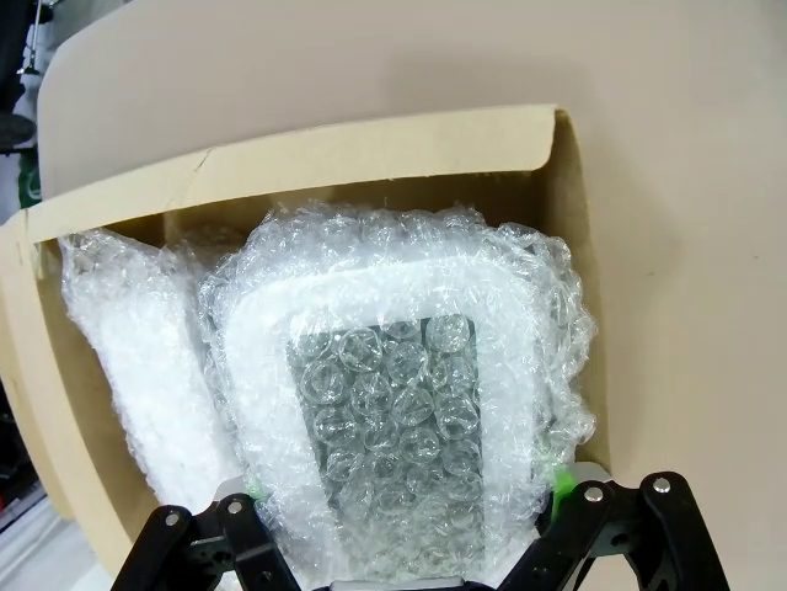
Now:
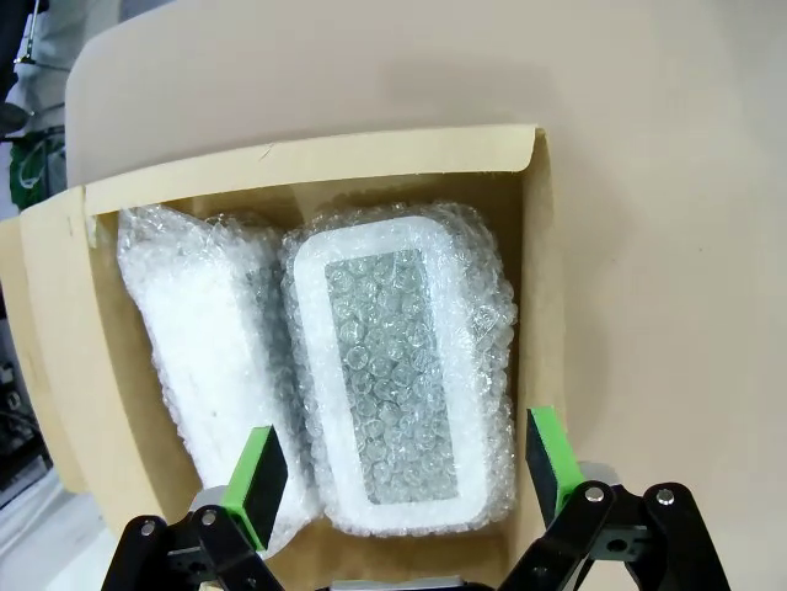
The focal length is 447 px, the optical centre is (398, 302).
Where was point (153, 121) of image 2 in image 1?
[121, 127]
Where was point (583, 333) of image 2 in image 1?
[615, 359]
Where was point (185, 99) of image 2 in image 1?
[152, 101]
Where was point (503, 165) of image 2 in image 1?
[513, 162]
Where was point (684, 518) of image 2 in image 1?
on the gripper
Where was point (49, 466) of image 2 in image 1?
hidden
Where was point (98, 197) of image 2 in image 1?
[38, 223]
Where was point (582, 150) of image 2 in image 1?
[612, 141]
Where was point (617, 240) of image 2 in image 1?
[656, 249]
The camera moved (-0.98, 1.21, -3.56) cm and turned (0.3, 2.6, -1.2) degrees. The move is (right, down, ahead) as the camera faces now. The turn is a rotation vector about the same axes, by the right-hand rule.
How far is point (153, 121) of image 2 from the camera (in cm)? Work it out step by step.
In image 1: (121, 127)
Lens distortion: too large to triangulate
Depth by eye ≈ 22.9 cm
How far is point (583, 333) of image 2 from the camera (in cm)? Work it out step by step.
In image 1: (615, 359)
Lens distortion: too large to triangulate
Depth by eye ≈ 22.1 cm
